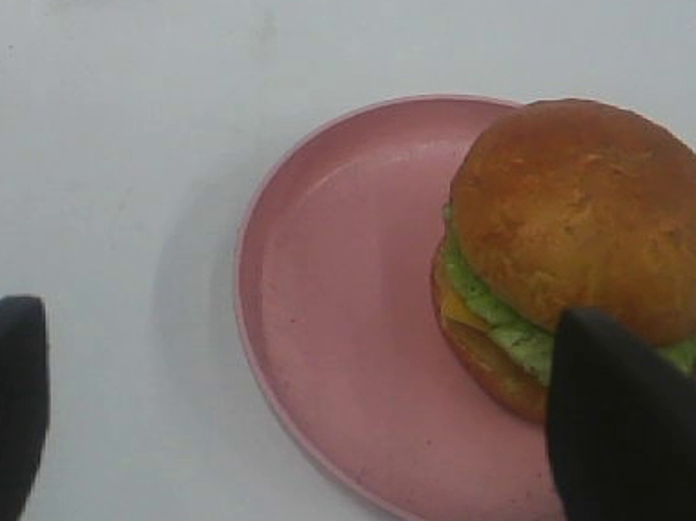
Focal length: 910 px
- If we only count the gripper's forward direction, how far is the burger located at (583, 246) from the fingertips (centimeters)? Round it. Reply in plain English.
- Around 18 centimeters to go.
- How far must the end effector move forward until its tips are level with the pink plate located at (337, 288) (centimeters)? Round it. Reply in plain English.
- Looks like 24 centimeters.
